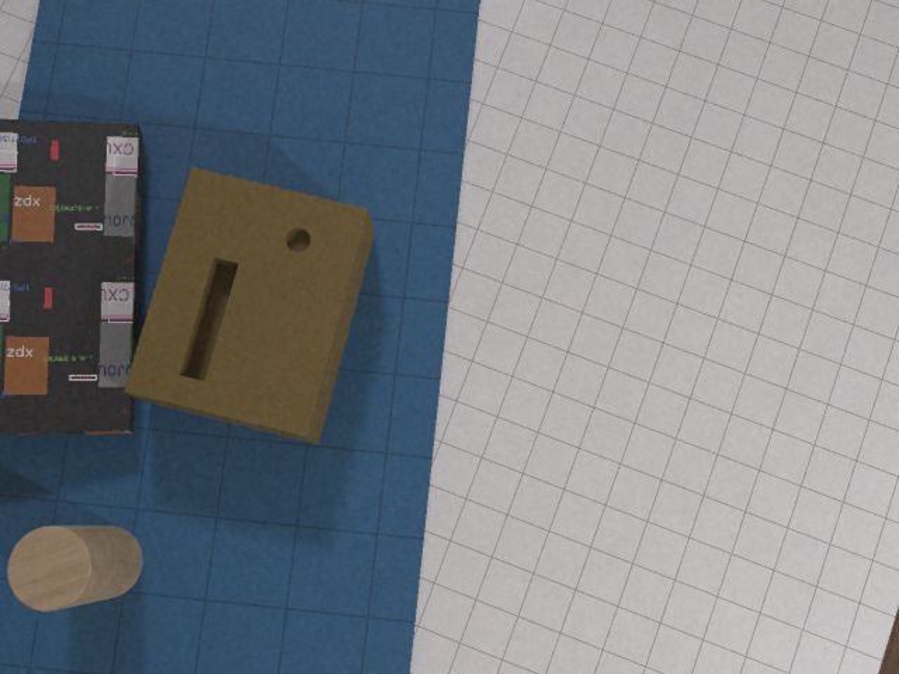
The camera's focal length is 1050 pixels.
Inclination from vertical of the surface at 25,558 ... 90°
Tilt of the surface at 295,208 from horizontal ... 0°
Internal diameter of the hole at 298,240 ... 0.5 in
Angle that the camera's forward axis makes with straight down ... 10°
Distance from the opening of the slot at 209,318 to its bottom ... 0.6 in
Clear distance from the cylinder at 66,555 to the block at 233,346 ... 2.8 in
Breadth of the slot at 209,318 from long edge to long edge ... 0.5 in
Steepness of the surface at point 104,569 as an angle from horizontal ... 90°
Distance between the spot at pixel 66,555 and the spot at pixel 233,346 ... 5.2 in
